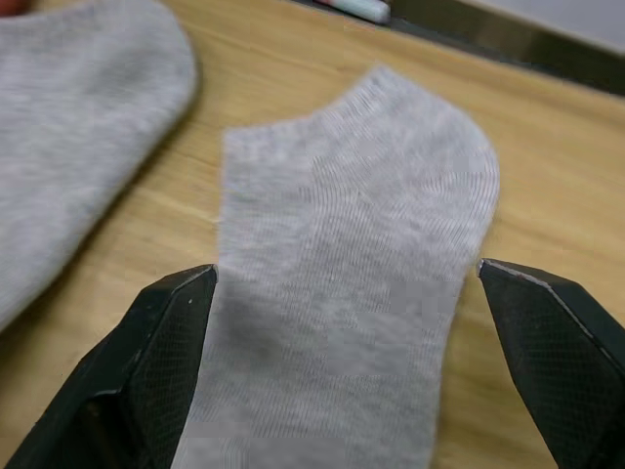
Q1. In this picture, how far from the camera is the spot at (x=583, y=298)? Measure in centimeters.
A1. ~7.1 centimeters

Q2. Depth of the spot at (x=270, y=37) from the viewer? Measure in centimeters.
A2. ~16.5 centimeters

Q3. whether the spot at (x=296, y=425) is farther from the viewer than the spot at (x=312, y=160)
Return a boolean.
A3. false

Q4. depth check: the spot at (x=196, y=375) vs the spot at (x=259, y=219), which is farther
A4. the spot at (x=259, y=219)

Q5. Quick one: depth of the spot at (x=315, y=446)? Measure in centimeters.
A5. ~10.2 centimeters

